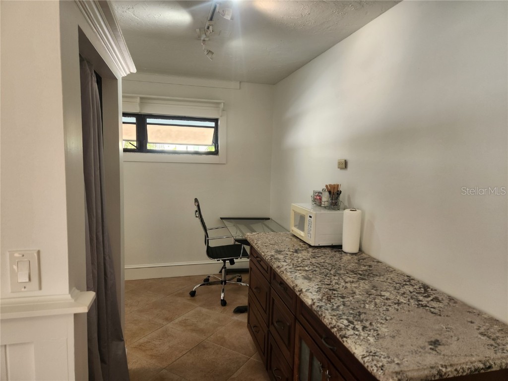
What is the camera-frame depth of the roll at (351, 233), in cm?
233.1
